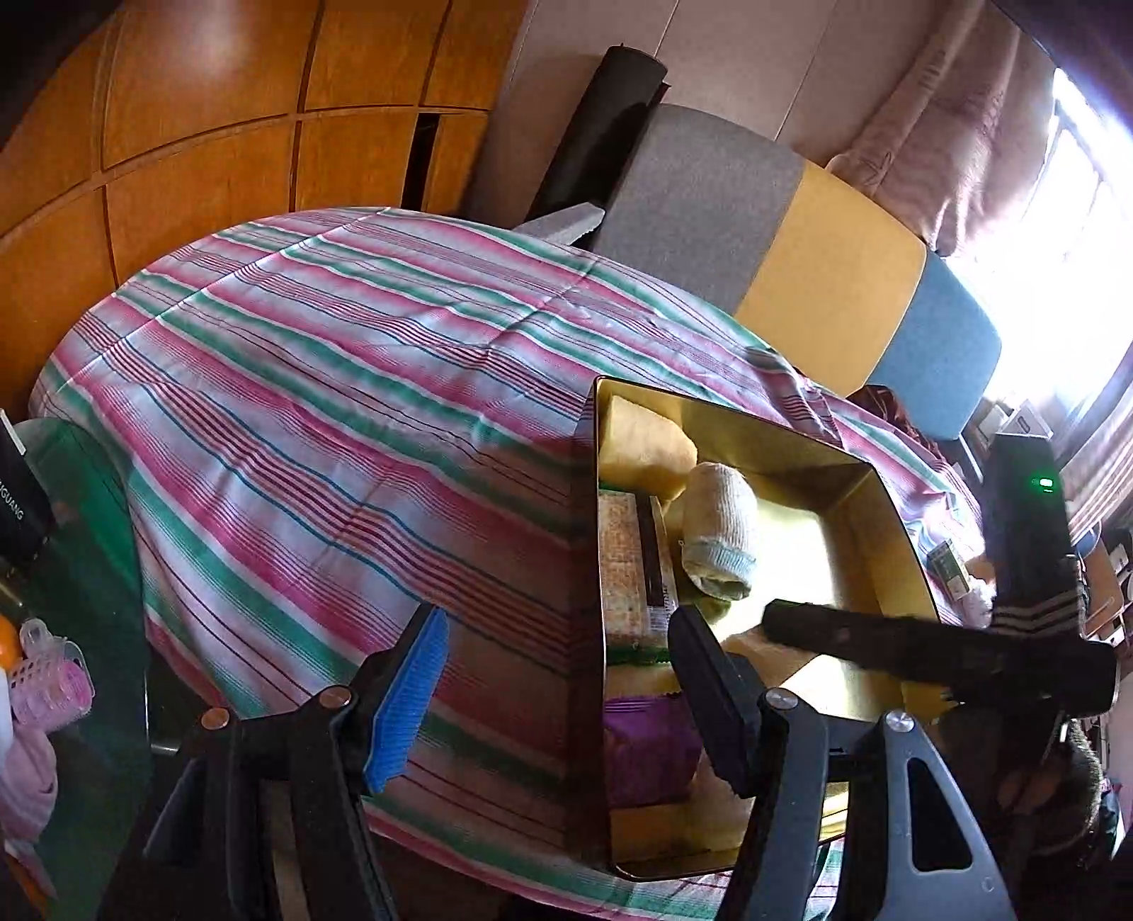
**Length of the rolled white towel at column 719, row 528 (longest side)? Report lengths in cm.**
Roughly 8.0 centimeters.

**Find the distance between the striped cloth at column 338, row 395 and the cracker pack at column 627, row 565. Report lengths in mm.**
Roughly 222 millimeters.

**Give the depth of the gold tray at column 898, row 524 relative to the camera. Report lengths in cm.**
Roughly 27.7 centimeters.

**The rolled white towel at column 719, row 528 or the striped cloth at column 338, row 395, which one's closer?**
The rolled white towel.

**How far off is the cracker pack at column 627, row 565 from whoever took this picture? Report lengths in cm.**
Roughly 22.1 centimeters.

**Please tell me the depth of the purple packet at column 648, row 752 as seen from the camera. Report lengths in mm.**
Roughly 143 millimeters.

